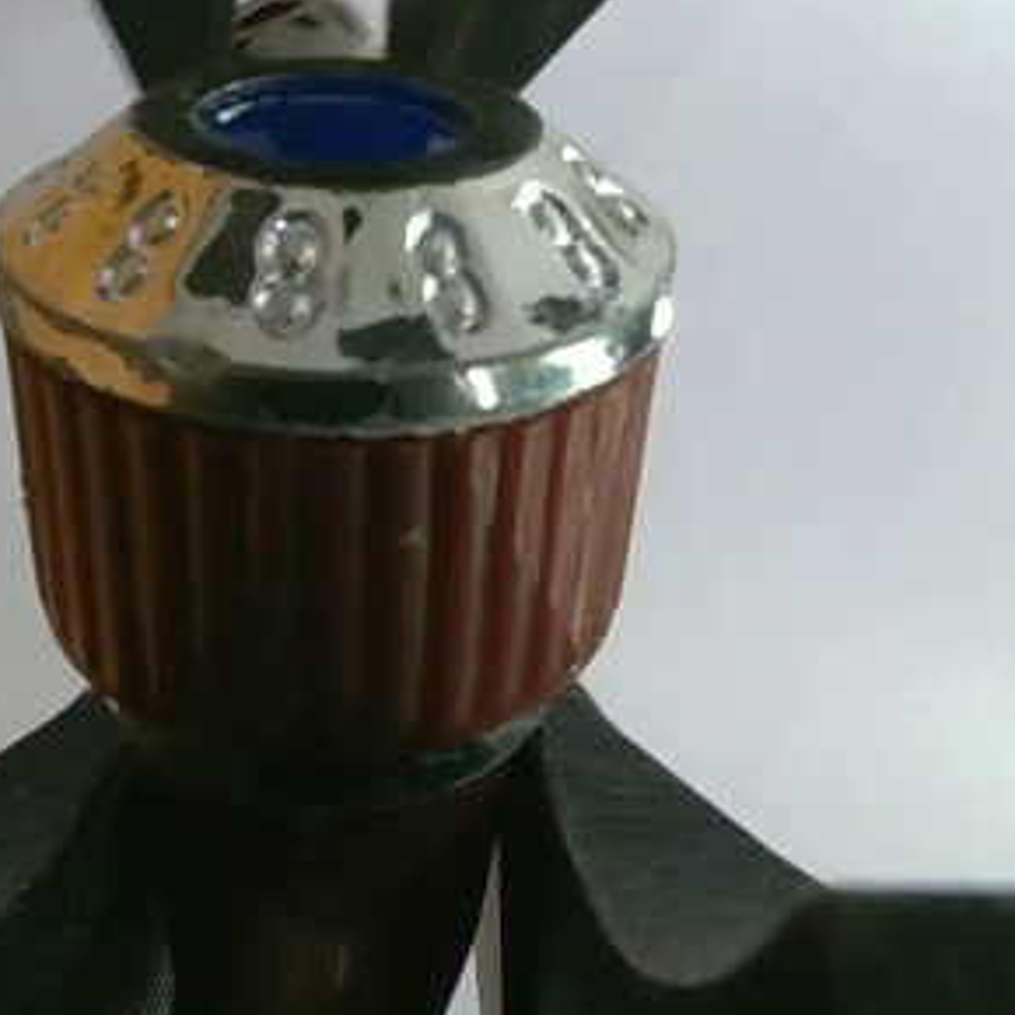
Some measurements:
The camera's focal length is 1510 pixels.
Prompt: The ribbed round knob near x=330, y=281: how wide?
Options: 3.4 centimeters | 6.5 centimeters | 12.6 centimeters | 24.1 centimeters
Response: 3.4 centimeters

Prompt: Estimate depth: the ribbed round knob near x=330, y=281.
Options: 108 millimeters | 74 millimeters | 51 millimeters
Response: 74 millimeters

